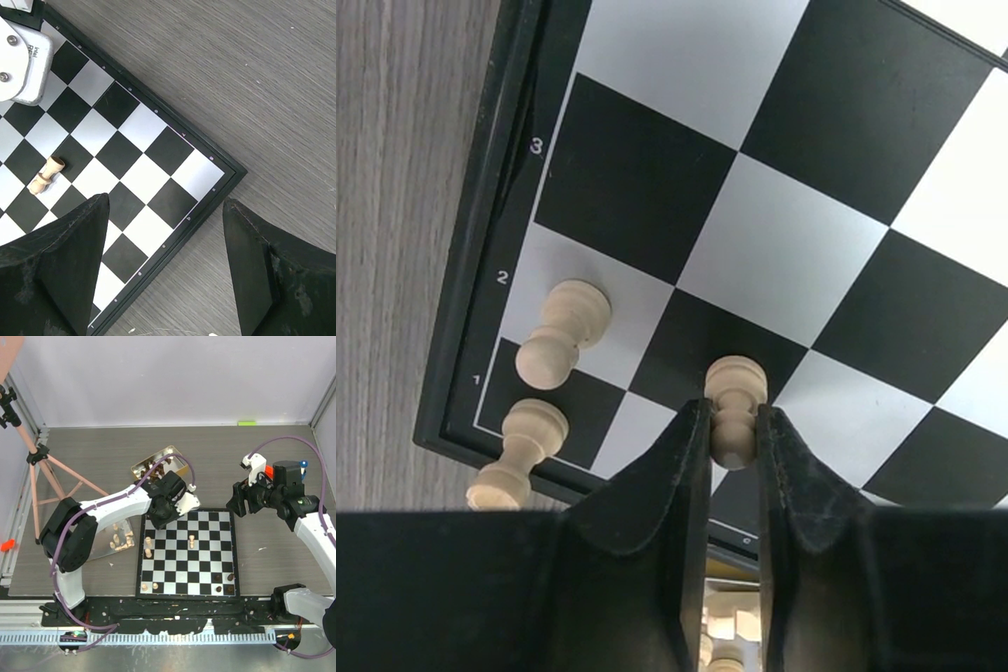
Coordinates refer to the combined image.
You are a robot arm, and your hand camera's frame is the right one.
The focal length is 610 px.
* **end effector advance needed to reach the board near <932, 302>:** 1.3 centimeters
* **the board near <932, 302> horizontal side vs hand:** right
